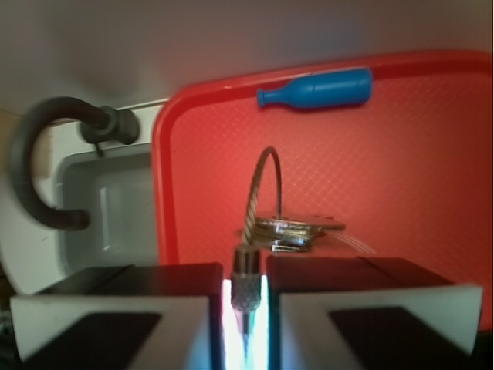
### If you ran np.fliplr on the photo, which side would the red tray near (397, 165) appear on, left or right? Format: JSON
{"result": "left"}

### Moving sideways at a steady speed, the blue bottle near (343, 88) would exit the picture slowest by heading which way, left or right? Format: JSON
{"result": "left"}

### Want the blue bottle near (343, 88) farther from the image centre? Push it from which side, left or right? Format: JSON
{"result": "left"}

